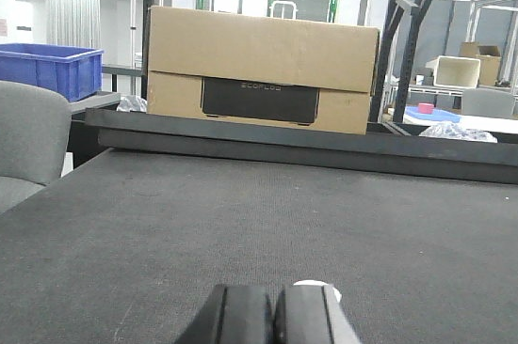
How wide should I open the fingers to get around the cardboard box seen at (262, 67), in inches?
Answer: I'd estimate 8.5 inches.
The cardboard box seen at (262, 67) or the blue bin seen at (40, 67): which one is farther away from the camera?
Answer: I'd go with the blue bin.
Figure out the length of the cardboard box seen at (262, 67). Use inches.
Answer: That's around 17.9 inches.
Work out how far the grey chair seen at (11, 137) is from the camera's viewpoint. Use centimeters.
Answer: I'd estimate 116.8 centimeters.
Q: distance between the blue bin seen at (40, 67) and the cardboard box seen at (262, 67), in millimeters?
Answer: Estimated: 885 millimeters.
